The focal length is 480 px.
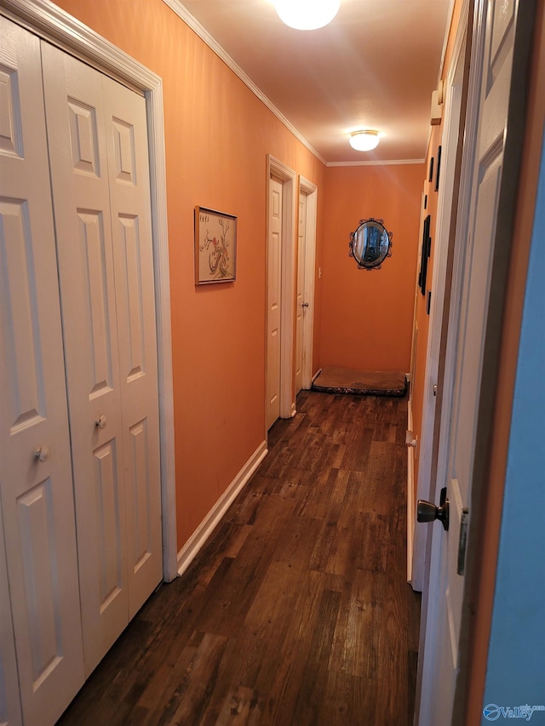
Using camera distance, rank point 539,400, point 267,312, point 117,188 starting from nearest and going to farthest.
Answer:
1. point 539,400
2. point 117,188
3. point 267,312

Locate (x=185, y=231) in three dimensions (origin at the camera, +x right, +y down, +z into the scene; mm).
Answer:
(-380, -571, 2104)

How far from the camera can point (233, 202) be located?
8.76ft

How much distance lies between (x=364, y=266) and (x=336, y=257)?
346 millimetres

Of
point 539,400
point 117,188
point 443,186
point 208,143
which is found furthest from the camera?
point 208,143

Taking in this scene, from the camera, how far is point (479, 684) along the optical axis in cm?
54

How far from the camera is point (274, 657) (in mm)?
1781

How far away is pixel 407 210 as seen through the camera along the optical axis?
5375mm

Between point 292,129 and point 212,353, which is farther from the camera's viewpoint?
point 292,129

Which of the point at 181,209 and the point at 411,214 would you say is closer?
the point at 181,209

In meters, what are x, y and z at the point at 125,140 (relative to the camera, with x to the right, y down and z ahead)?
(-0.50, -0.76, 1.66)

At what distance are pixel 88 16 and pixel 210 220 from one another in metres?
1.00

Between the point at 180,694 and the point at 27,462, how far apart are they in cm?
97

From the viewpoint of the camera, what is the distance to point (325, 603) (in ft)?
6.77

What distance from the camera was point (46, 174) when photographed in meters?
1.30

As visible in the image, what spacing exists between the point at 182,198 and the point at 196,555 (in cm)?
167

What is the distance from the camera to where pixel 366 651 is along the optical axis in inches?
71.5

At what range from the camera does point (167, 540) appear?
2.13 metres

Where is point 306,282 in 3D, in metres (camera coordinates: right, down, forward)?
(0.37, -0.86, 5.19)

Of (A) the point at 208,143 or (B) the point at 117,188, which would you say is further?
(A) the point at 208,143

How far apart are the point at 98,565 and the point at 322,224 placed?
457 cm

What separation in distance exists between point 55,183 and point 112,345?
54 centimetres

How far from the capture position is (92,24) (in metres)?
1.44
